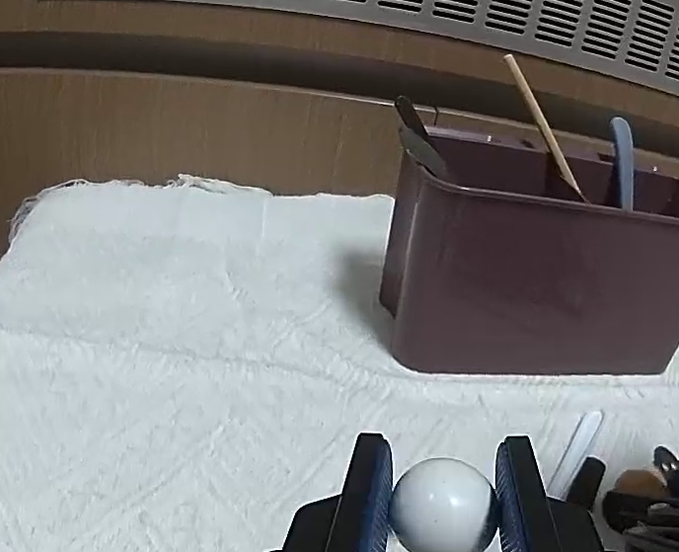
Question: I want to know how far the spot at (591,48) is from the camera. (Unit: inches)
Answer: About 15.6 in.

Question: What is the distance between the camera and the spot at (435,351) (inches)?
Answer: That's 12.1 in.

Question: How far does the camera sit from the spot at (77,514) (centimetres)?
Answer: Somewhere near 20.8 cm.

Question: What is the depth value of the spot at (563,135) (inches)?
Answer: The camera is 17.3 in from the spot at (563,135).

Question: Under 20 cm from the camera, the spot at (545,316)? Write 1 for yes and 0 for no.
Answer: 0

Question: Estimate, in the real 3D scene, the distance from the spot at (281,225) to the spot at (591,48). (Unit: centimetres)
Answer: Estimated: 26.0 cm.

